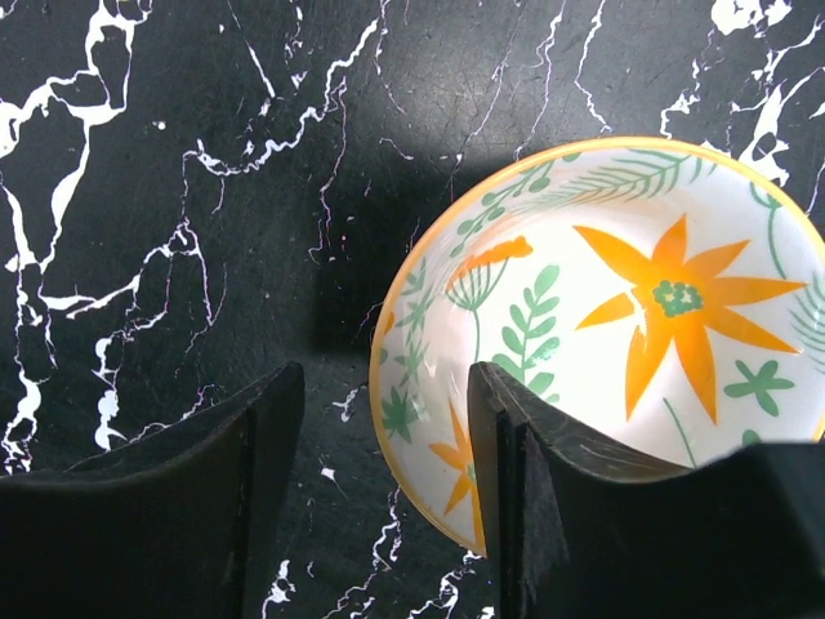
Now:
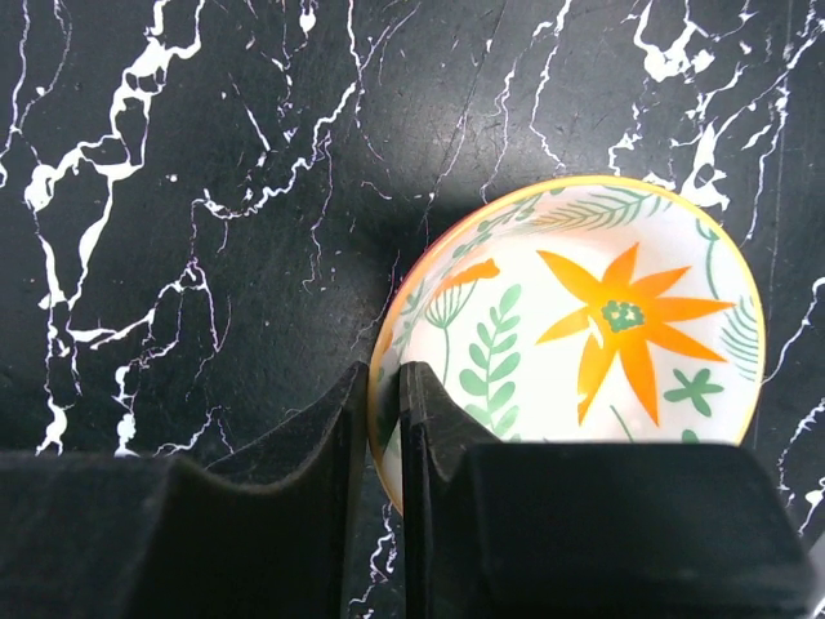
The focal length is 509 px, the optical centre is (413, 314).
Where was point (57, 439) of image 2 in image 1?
[30, 415]
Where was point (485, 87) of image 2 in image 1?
[527, 32]
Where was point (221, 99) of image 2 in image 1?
[218, 33]
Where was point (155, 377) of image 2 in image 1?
[140, 351]
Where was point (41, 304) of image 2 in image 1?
[9, 267]
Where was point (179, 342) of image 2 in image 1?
[168, 313]
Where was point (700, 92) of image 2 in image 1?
[771, 49]
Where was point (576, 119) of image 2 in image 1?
[628, 75]
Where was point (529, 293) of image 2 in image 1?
[568, 273]
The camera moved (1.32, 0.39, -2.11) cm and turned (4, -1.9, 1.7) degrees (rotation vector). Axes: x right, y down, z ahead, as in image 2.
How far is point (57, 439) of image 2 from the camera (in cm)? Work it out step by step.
In image 1: (30, 415)
Lens distortion: small
Without the rotation = (30, 415) rotated by (-4, 1.9, -1.7) degrees = (53, 461)
Parallax in y = 461 - 439 = 22 px
Pixels from centre = 461 - 314 = 147 px
Depth = (focal length * move down - pixels from centre * move ahead) / parallax = (509 * 0.39 - 147 * (-2.11)) / 22 = (198.51 - (-310.17)) / 22 = 508.68 / 22 = 23.1 cm
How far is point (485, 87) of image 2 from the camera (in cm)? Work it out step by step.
In image 1: (527, 32)
Lens distortion: small
Without the rotation = (527, 32) rotated by (-4, 1.9, -1.7) degrees = (533, 72)
Parallax in x = 533 - 485 = 48 px
Pixels from centre = 533 - 413 = 120 px
Depth = (focal length * move right - pixels from centre * move ahead) / parallax = (509 * 1.32 - 120 * (-2.11)) / 48 = (671.88 - (-253.2)) / 48 = 925.08 / 48 = 19.3 cm
